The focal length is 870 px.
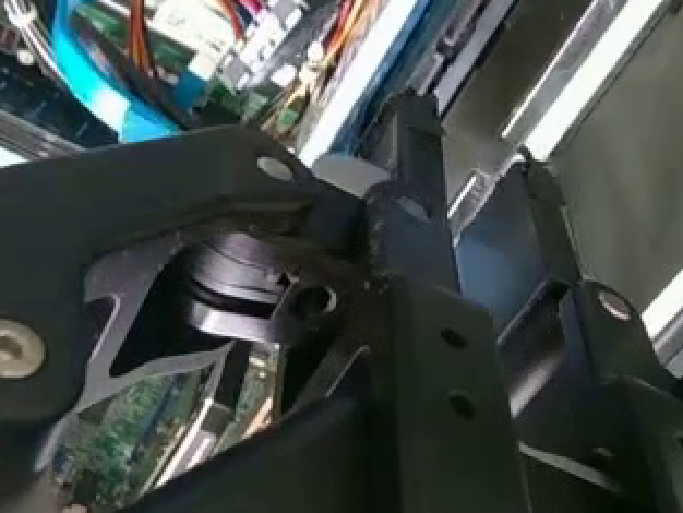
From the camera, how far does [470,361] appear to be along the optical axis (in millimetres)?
88

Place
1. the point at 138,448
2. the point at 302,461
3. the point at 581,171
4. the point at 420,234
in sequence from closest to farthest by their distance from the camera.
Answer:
1. the point at 302,461
2. the point at 420,234
3. the point at 581,171
4. the point at 138,448

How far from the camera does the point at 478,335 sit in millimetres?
92

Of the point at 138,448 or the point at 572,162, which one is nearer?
the point at 572,162

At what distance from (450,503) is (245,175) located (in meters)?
0.05

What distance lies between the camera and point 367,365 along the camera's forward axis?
0.09 metres

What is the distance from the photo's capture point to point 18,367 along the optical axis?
0.07 meters

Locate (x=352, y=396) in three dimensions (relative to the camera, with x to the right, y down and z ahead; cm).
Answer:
(0.1, 1.4, 8.7)

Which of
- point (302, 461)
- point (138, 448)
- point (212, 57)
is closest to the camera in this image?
point (302, 461)

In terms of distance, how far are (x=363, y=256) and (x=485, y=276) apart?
3.8cm

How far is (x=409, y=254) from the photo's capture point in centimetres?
10.8

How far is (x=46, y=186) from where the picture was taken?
8.9 centimetres

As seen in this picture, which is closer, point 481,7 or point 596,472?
point 596,472

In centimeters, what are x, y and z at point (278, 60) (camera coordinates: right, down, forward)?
(-1.0, -3.3, 14.5)

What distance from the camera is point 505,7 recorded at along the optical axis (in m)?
0.16

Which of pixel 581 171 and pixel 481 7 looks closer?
pixel 481 7

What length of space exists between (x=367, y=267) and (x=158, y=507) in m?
0.05

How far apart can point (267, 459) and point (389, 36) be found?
11.8 centimetres

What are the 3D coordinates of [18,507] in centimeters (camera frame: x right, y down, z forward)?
(-2.5, 1.9, 6.9)

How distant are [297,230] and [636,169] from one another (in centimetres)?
18.8

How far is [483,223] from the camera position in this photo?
5.94 inches

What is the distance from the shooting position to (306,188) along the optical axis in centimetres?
11.4
